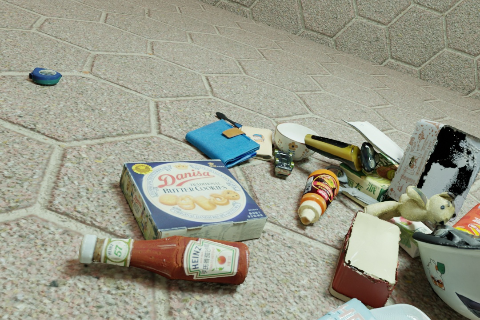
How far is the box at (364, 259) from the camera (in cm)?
64.5
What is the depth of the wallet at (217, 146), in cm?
87.7
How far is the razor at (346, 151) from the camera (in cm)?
86.5
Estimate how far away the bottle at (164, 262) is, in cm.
52.2
